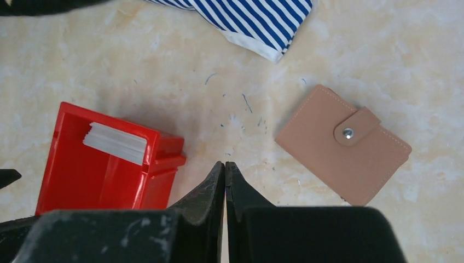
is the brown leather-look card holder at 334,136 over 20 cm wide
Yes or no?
No
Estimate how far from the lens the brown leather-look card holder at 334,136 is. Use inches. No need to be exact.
9
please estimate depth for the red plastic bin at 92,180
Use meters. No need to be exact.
0.30
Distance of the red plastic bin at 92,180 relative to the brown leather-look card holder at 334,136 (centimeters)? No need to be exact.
29
